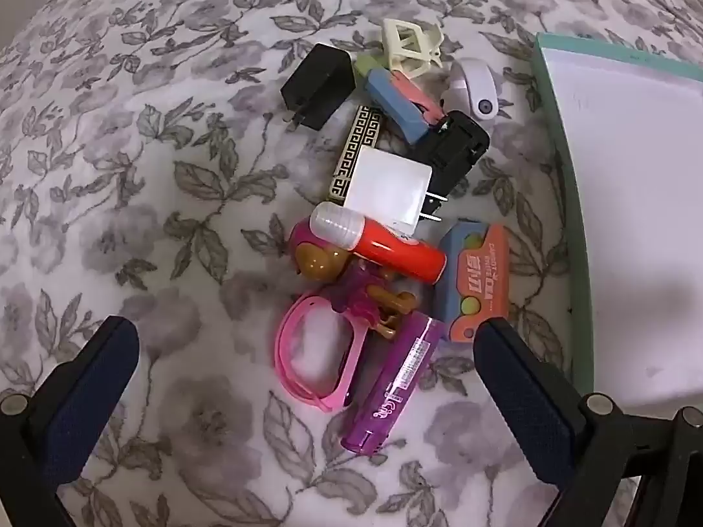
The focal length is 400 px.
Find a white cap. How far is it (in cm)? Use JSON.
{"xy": [335, 224], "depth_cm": 19.1}
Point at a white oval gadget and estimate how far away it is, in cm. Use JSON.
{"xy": [472, 87], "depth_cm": 22.8}
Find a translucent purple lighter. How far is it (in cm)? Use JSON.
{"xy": [418, 335], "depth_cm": 17.9}
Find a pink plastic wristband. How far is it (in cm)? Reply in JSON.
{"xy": [328, 402], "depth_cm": 18.2}
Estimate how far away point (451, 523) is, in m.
0.146
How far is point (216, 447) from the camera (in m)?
0.190
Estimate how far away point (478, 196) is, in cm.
23.7
